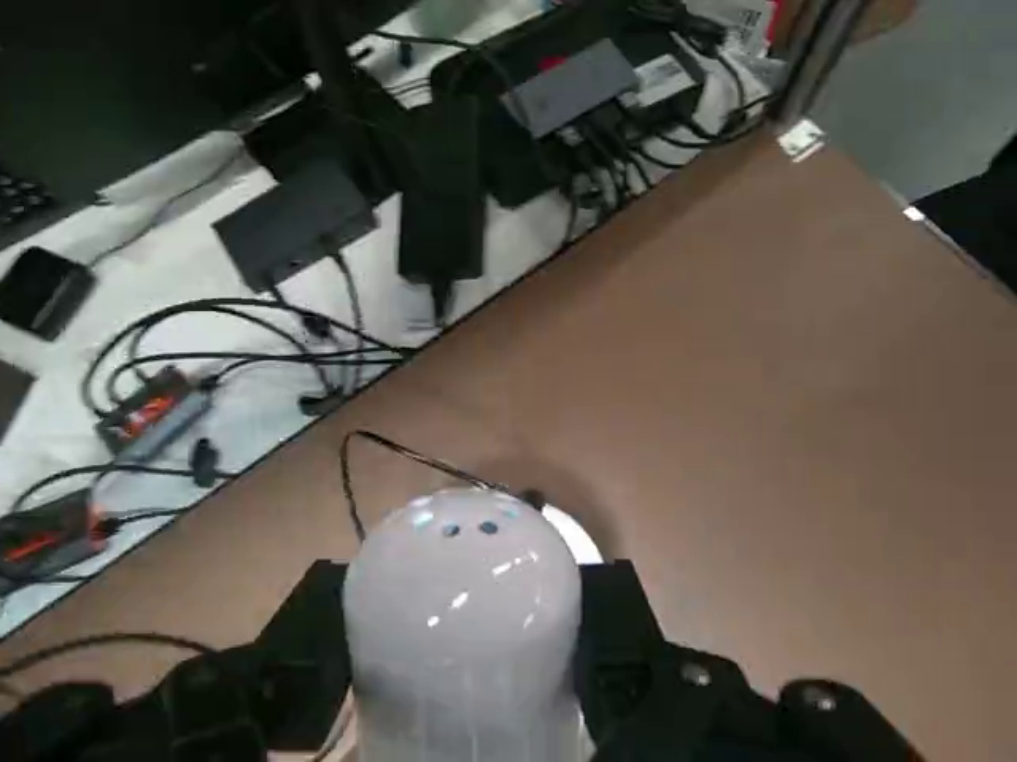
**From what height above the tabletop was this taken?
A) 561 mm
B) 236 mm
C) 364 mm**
A)

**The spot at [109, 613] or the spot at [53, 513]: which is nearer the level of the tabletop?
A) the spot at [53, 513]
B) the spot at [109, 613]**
B)

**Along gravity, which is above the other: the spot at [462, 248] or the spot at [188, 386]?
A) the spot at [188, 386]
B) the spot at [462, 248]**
B)

